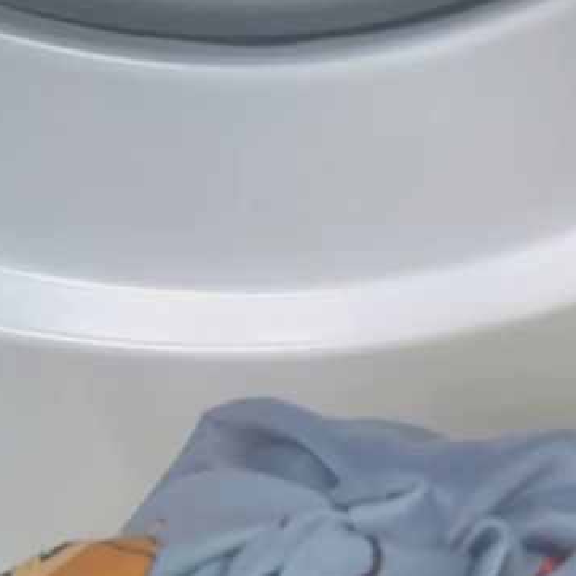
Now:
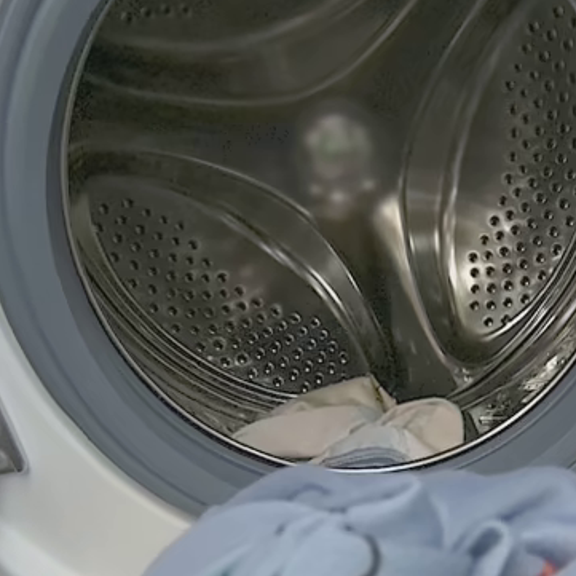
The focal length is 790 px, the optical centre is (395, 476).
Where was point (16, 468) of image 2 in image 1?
out of view
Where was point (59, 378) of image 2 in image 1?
out of view
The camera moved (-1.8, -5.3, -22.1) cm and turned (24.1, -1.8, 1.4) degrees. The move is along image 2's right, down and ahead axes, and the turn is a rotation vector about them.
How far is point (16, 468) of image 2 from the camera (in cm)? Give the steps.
Match in image 1: out of view, so can't triangulate
Depth by eye ≈ 36.0 cm
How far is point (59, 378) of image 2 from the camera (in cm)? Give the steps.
Match in image 1: out of view, so can't triangulate
Depth by eye ≈ 34.2 cm
